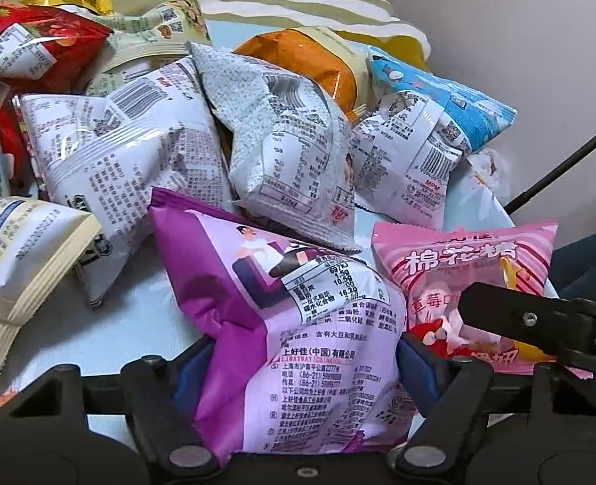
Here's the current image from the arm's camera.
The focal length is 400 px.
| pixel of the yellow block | not visible |
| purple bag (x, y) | (304,308) |
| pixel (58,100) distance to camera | 6.4 in |
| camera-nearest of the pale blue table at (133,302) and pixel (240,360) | pixel (240,360) |
